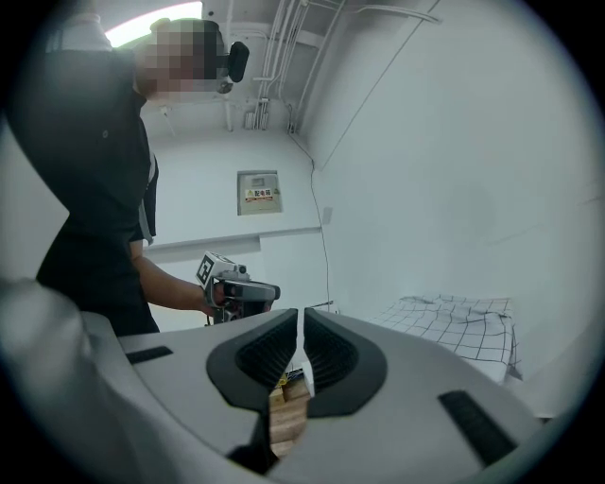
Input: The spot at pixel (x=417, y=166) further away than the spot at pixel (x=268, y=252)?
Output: no
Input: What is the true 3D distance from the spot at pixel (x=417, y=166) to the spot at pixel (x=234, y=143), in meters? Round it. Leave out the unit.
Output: 2.1
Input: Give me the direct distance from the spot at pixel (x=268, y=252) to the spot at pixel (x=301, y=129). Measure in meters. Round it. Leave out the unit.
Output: 2.0
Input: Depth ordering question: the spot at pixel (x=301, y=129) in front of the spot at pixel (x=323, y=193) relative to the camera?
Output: no
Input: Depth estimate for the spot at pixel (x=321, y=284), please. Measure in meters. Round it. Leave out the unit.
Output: 1.5
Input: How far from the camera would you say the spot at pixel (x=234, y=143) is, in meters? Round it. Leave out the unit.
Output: 1.7
